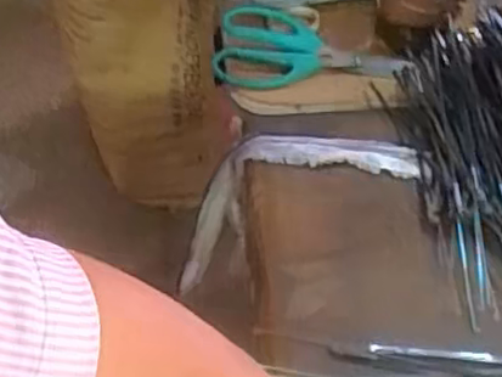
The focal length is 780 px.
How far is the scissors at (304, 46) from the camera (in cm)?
71.7
